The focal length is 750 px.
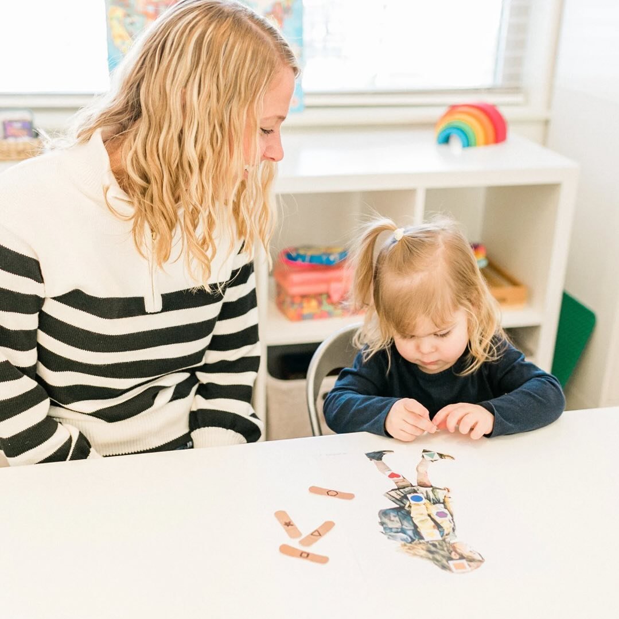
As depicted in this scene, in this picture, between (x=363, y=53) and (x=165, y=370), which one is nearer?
(x=165, y=370)

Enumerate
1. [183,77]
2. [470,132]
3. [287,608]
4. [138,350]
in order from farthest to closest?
[470,132] > [138,350] > [183,77] > [287,608]

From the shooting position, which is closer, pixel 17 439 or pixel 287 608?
pixel 287 608

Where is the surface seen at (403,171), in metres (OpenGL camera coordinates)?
(0.21, 0.30, -1.63)

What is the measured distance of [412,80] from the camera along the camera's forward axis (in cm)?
215

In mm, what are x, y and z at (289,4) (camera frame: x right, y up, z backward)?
(-49, 739, -1813)

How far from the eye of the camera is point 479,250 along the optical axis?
1932 millimetres

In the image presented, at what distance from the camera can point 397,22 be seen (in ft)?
6.79

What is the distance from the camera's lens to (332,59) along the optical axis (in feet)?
6.78

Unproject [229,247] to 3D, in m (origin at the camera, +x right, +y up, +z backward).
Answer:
(-0.12, 0.10, -1.16)

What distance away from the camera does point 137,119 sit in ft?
3.36

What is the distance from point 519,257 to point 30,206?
4.32 feet

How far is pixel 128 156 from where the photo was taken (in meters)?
1.00

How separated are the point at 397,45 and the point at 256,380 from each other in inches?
41.9

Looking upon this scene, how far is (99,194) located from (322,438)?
46 centimetres

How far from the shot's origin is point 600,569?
0.79m

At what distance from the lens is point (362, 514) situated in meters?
0.87

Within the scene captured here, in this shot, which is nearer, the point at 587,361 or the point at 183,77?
the point at 183,77

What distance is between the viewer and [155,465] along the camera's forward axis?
3.15 feet

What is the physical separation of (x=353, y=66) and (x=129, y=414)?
130 cm

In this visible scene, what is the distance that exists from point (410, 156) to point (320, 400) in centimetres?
62

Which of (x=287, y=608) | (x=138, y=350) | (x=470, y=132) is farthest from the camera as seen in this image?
(x=470, y=132)

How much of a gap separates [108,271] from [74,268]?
0.05 m
